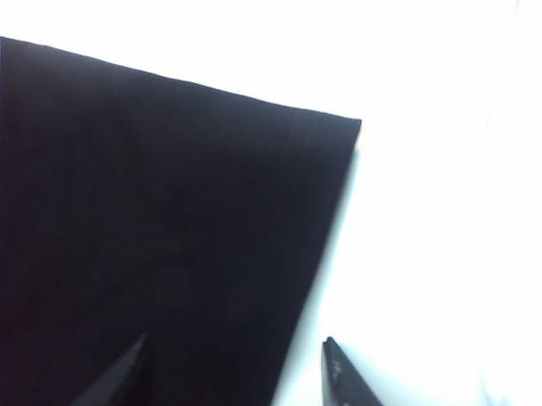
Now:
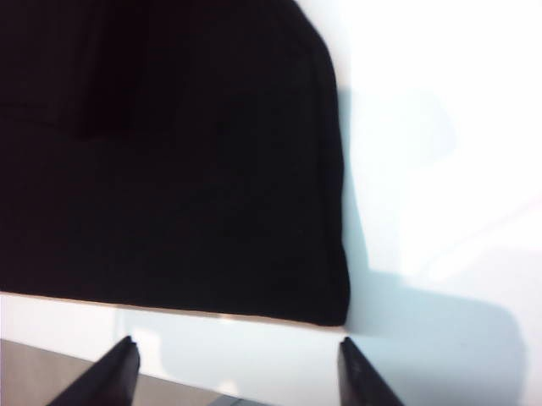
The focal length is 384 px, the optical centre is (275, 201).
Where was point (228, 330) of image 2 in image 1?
out of view
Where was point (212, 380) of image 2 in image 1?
out of view
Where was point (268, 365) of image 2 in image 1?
out of view
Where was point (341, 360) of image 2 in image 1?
on the gripper
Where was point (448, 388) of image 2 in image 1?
out of view
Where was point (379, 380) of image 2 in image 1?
on the gripper
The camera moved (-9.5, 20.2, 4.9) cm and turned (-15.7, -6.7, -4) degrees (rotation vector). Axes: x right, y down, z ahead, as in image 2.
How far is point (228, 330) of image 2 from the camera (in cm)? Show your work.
In image 1: out of view, so can't triangulate
Depth ≈ 16.7 cm
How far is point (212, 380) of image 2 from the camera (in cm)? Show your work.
In image 1: out of view, so can't triangulate
Depth ≈ 17.3 cm
